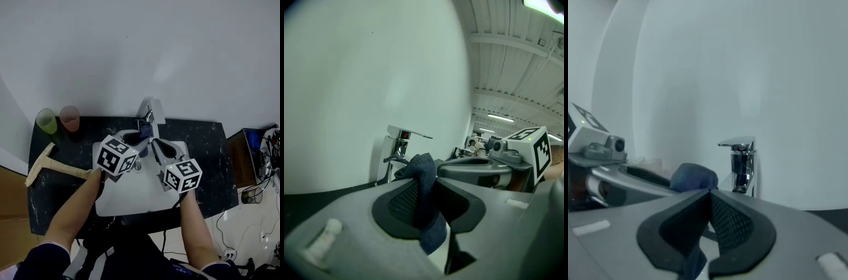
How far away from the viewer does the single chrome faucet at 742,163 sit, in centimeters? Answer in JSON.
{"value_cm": 18.4}

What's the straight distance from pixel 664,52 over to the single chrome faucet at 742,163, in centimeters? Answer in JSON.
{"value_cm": 48.9}

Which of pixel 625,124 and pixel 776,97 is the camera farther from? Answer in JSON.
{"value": "pixel 625,124"}

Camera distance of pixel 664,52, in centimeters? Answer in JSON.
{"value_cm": 36.6}

